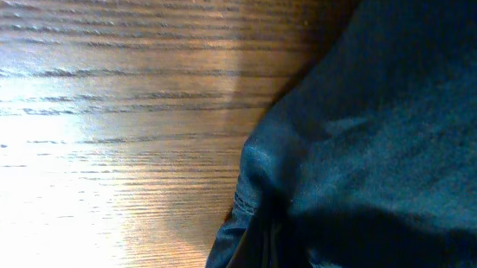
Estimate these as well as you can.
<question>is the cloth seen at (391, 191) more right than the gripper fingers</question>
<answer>yes</answer>
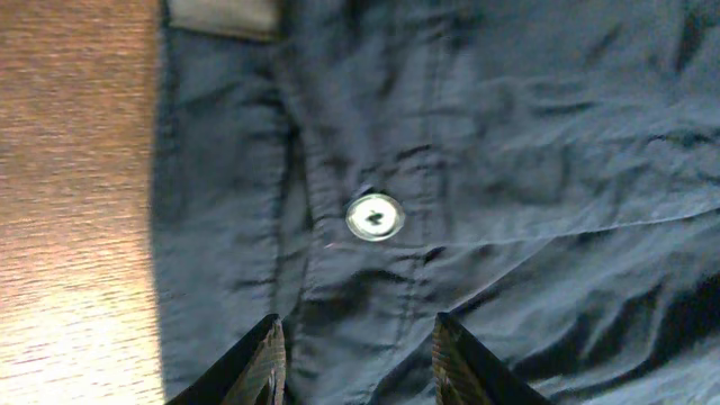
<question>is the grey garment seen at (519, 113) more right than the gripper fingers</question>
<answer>yes</answer>
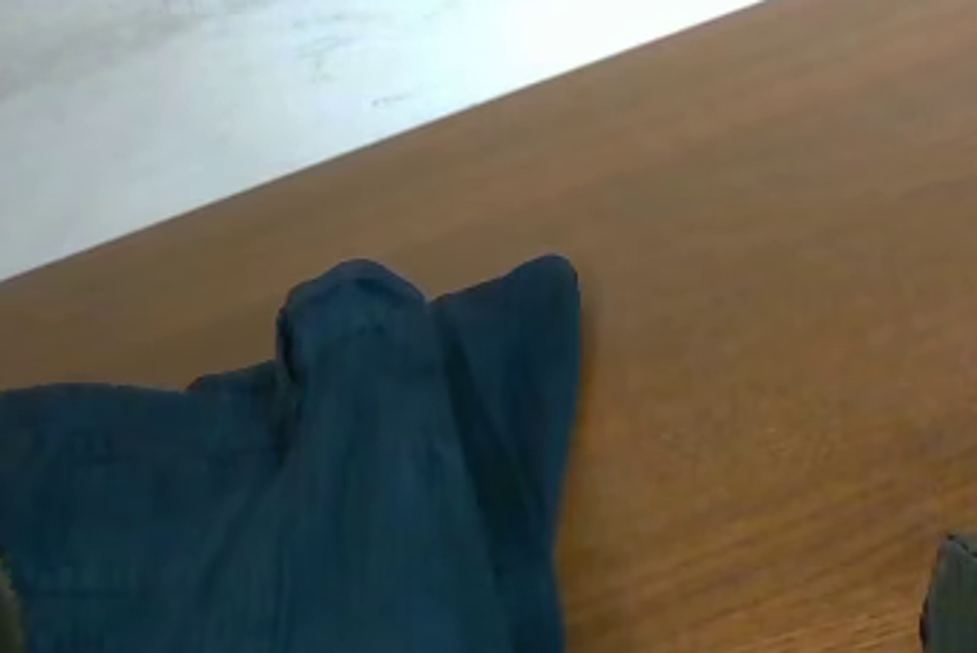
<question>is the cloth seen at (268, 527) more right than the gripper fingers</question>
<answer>no</answer>
